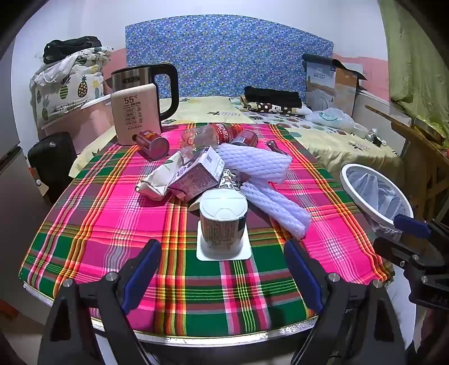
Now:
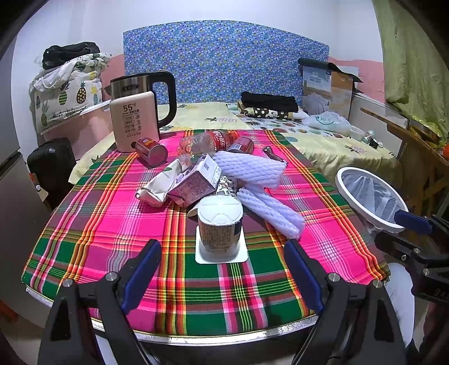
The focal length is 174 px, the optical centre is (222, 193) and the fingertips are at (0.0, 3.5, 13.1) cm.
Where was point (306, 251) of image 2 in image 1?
[310, 249]
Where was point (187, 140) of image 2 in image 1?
[189, 132]
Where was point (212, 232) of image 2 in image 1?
[215, 227]
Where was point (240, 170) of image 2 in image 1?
[244, 164]
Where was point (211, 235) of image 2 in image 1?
[213, 231]
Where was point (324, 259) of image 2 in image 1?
[330, 258]
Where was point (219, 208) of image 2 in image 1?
[222, 202]
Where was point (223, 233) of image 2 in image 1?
[226, 229]
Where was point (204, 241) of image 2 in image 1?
[206, 237]
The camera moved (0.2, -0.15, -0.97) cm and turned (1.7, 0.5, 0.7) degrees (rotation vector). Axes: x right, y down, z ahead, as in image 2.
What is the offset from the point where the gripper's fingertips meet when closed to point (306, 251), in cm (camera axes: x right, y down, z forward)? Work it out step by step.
Same point in image 1: (310, 249)
Lens distortion: too large to triangulate
Depth by eye ≈ 19.5 cm
Right of the camera ≈ 10.8 cm
Down from the camera ≈ 7.4 cm
Offset = (right, down, depth) − fingertips = (10.8, 7.4, 19.5) − (0.0, 3.5, 13.1) = (10.8, 3.9, 6.4) cm
Between the fingers? no
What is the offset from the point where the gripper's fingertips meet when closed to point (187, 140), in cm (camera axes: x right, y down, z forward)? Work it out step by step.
Same point in image 1: (189, 132)
Lens distortion: small
With the camera's turn undone = (189, 132) rotated by (-1.7, -0.5, -0.7) degrees = (187, 138)
Parallax in y = 138 − 140 = -2 px, too small to triangulate
Depth by eye ≈ 34.1 cm
Right of the camera ≈ -7.1 cm
Down from the camera ≈ -11.0 cm
Offset = (right, down, depth) − fingertips = (-7.1, -11.0, 34.1) − (0.0, 3.5, 13.1) = (-7.1, -14.5, 21.0) cm
Between the fingers? no
